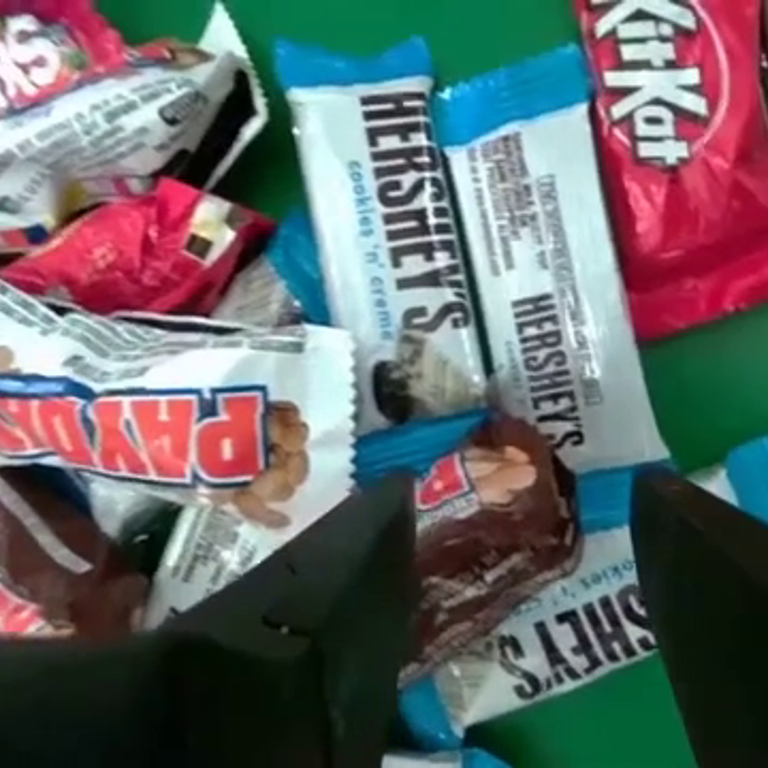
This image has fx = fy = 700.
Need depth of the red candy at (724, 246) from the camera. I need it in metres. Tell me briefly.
Approximately 0.124 metres.

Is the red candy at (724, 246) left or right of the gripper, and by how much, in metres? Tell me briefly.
0.036 metres to the right, approximately.

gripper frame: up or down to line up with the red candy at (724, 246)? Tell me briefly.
It's up.

